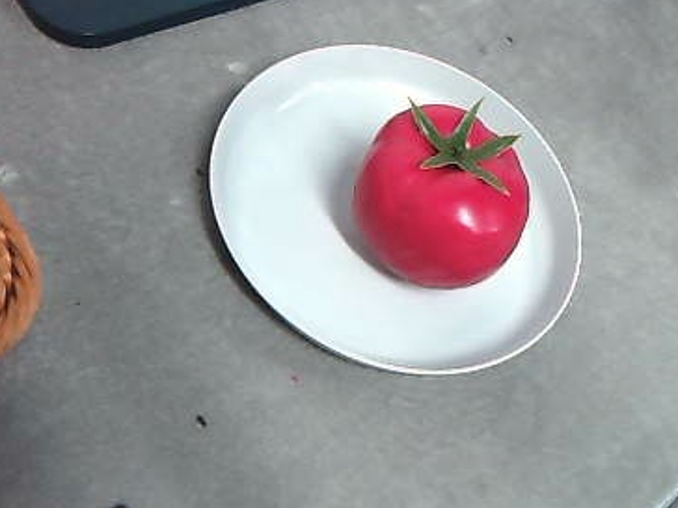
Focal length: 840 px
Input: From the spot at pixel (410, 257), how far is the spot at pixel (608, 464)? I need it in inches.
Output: 5.4 in.
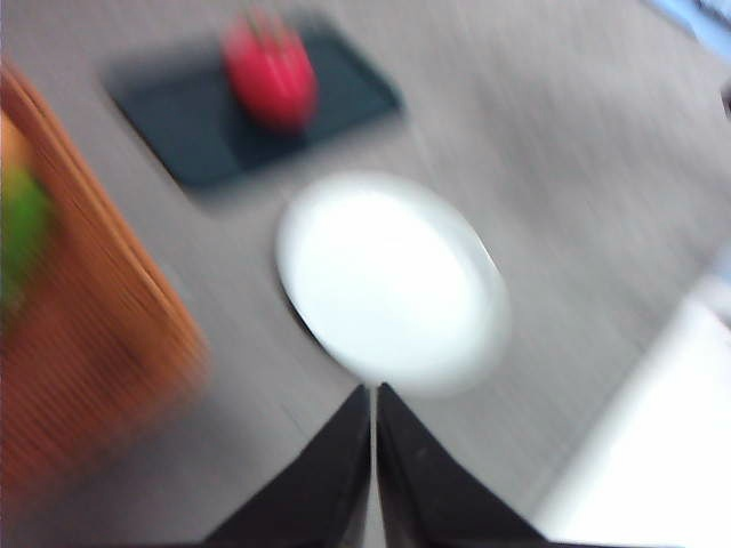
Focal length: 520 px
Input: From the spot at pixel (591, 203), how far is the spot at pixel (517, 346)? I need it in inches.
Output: 8.9 in.
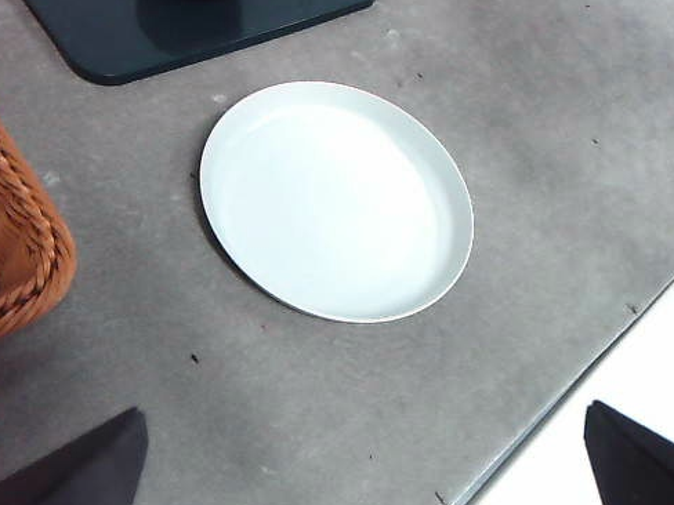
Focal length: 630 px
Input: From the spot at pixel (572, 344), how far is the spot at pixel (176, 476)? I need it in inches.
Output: 10.8 in.
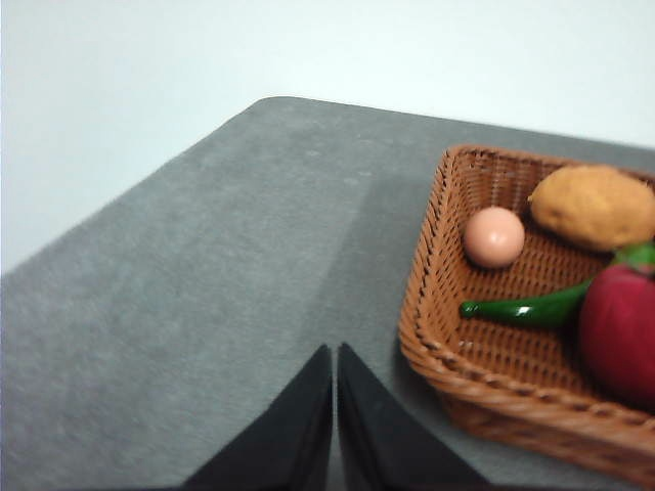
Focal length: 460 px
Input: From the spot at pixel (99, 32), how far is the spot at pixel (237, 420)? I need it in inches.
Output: 27.5 in.
